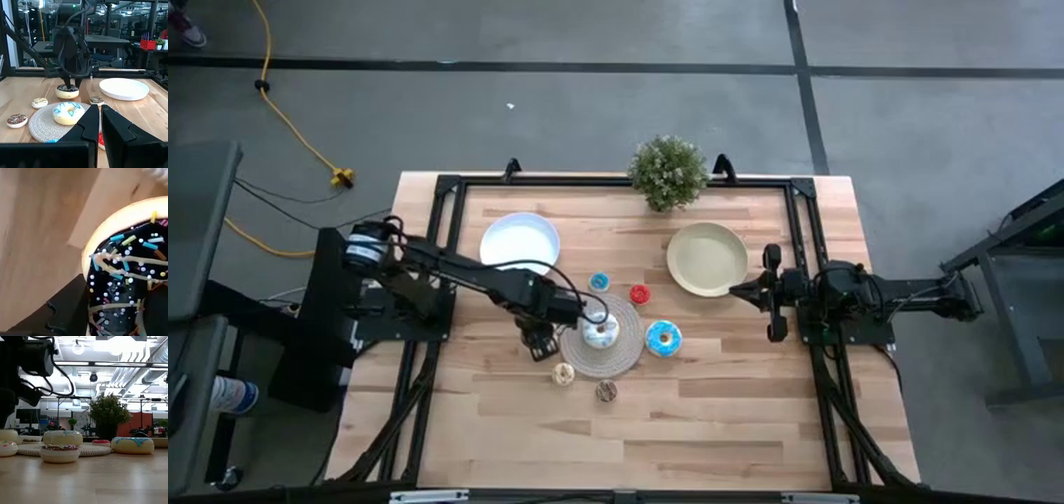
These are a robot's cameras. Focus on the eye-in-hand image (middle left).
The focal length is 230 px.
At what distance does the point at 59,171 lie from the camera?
0.101 meters

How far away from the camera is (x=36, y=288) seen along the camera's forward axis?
126 mm

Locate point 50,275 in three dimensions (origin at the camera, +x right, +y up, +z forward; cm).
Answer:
(-1.7, -1.2, 12.2)

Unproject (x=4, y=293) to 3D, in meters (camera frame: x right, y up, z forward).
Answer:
(-0.043, -0.023, 0.129)

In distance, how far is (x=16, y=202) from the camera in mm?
108

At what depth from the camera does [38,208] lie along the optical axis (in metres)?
0.108

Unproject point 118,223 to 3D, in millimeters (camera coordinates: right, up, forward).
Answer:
(12, 10, 81)

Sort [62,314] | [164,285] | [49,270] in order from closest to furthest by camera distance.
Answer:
[62,314] → [164,285] → [49,270]

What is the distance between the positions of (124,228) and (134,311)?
0.031 m

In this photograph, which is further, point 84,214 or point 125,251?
point 84,214

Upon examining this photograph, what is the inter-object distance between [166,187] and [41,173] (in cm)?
5.4

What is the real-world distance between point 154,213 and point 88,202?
0.122 ft

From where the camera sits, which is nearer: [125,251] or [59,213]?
[125,251]

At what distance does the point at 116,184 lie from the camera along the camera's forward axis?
0.329 feet

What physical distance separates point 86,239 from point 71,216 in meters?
0.013

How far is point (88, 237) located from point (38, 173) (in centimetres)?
3.6

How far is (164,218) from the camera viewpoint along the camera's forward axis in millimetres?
75

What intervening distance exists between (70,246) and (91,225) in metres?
0.015

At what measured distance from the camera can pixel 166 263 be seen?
78mm

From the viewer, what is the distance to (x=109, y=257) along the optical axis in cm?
8.1

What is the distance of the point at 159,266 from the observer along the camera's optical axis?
0.079 m

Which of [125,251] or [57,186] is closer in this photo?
[125,251]

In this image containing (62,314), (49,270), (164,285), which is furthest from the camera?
(49,270)
